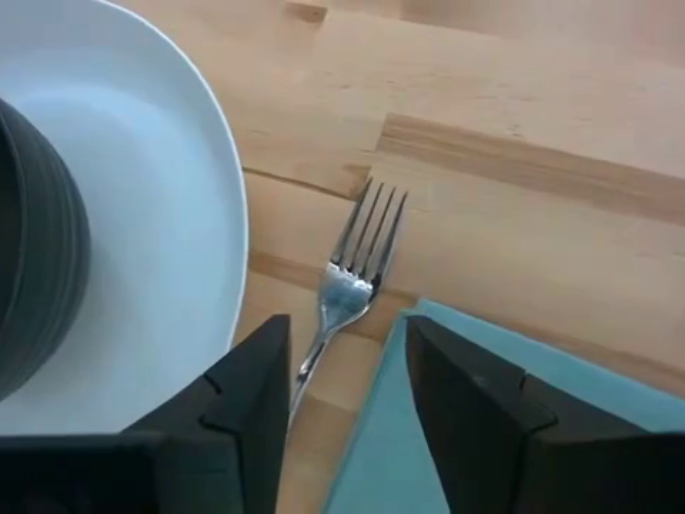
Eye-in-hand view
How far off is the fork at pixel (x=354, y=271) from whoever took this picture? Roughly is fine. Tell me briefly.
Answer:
Somewhere near 20cm.
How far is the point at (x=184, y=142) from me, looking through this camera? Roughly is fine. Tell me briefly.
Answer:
Depth: 22cm.
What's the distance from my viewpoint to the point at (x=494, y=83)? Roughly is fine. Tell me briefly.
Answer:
Close to 21cm.
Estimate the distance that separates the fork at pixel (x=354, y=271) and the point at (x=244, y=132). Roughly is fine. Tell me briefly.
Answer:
I'd say 9cm.
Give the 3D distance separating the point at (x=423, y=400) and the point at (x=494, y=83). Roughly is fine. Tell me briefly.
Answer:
The distance is about 16cm.
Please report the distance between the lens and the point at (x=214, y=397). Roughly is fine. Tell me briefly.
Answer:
Maybe 6cm.
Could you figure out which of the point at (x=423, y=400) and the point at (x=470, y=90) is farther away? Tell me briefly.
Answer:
The point at (x=470, y=90) sits farther back.
